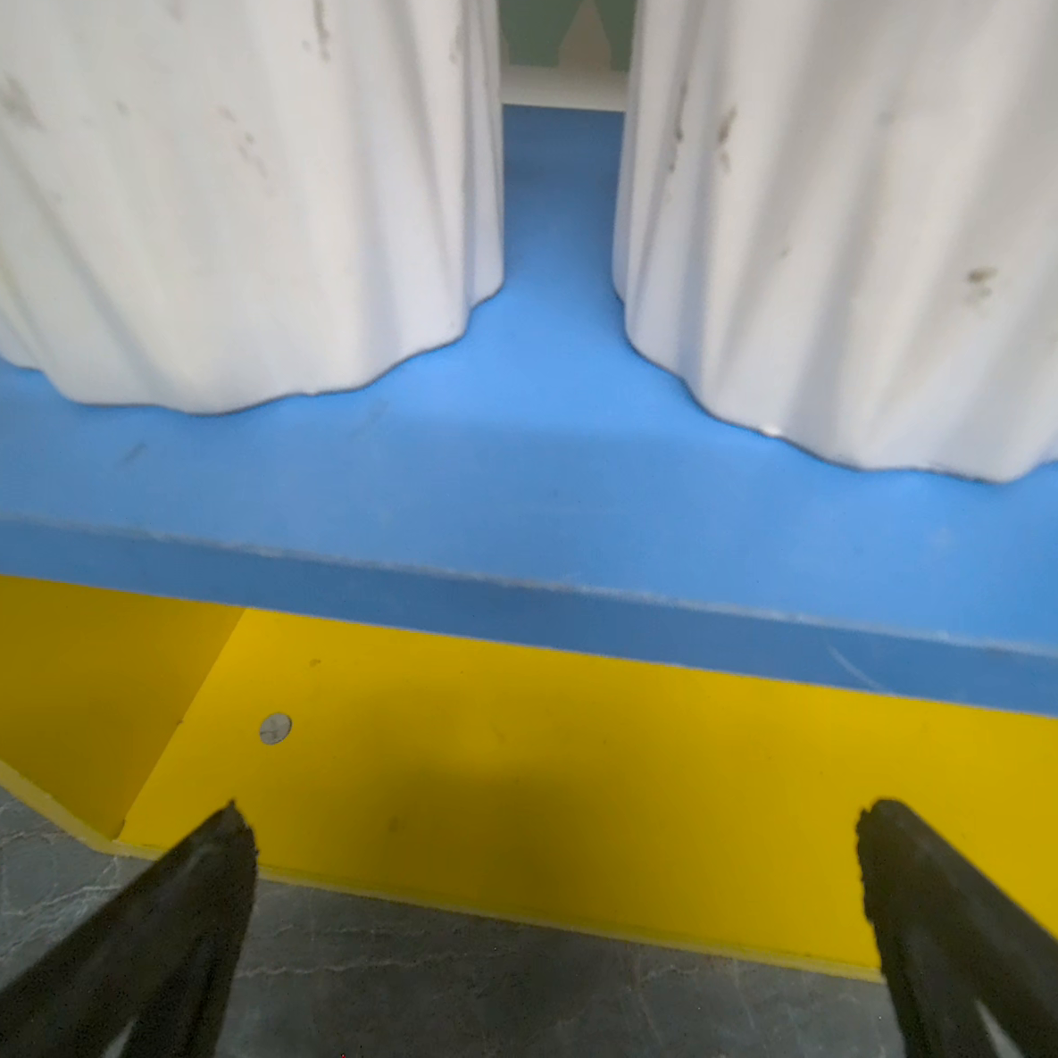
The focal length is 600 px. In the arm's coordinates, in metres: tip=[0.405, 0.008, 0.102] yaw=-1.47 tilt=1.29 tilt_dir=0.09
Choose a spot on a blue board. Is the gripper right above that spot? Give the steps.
Blue board: at (521, 505)
Going straight down, the gripper lands at: (542, 983)
Error right in the picture ≈ -0.006 m
Error up in the picture ≈ 0.022 m
Picture right, in the arm's axes = (cos(yaw), sin(yaw)) = (cos(-1.47), sin(-1.47)) = (0.101, -0.995)
Picture up, in the arm's axes = (-sin(yaw), cos(yaw)) = (0.995, 0.101)
Move = error right · picture right + error up · picture up = -0.006 · (0.101, -0.995) + 0.022 · (0.995, 0.101) = (0.021, 0.008) m
New position = tip + move = (0.405, 0.008) + (0.021, 0.008) = (0.426, 0.016) m
Distance to move = √(0.021² + 0.008²) = 0.022 m
Lined up (within 0.02 m)? 0.022 ≥ 0.02, so no
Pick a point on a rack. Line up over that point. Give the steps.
Rack: at (615, 776)
Going straight down, the gripper lands at: (542, 983)
Error right in the picture ≈ 0.022 m
Error up in the picture ≈ 0.048 m
Picture right, in the arm's axes = (cos(yaw), sin(yaw)) = (cos(-1.47), sin(-1.47)) = (0.101, -0.995)
Picture up, in the arm's axes = (-sin(yaw), cos(yaw)) = (0.995, 0.101)
Move = error right · picture right + error up · picture up = 0.022 · (0.101, -0.995) + 0.048 · (0.995, 0.101) = (0.050, -0.017) m
New position = tip + move = (0.405, 0.008) + (0.050, -0.017) = (0.455, -0.009) m
Distance to move = √(0.050² + (-0.017)²) = 0.053 m
Lined up before the move (within 0.02 m)? 0.053 ≥ 0.02, so no
